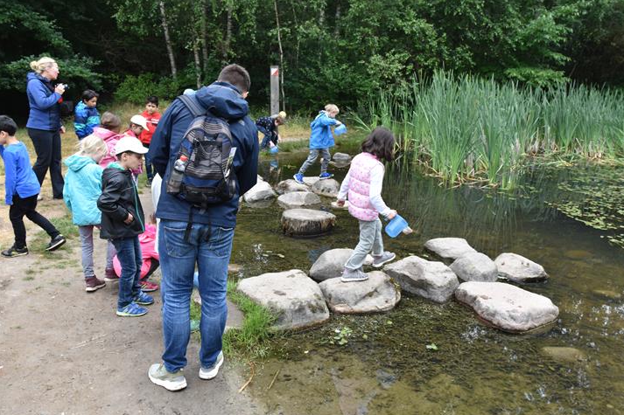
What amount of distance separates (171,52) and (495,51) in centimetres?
1013

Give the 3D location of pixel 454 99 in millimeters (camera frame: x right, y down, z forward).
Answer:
(2376, -1808, 8206)

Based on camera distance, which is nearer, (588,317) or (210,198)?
(210,198)

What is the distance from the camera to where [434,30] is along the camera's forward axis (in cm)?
1486

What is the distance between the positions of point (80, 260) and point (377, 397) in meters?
2.94

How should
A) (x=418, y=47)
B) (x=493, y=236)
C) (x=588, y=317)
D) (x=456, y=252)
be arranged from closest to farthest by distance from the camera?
(x=588, y=317) < (x=456, y=252) < (x=493, y=236) < (x=418, y=47)

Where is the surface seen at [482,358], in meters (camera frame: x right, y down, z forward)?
(1.07, 0.95, 3.10)

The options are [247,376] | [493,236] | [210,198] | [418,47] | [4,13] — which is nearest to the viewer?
[210,198]

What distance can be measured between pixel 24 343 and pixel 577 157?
1004 cm

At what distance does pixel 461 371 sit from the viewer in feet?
9.65

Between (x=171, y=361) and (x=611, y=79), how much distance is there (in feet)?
67.3

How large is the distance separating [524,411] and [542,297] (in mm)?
1350

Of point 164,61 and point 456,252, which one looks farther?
point 164,61

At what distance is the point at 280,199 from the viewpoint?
21.9 feet

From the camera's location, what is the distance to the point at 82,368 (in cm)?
274

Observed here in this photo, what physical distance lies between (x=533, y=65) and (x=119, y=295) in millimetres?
16055

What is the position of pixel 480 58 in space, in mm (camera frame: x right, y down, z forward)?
(5614, -5001, 16458)

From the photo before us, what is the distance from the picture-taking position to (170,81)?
15.5 m

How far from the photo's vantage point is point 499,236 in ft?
18.8

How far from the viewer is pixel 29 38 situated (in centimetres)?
1270

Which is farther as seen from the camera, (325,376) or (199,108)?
(325,376)

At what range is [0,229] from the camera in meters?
4.93

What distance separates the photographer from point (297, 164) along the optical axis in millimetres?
9423
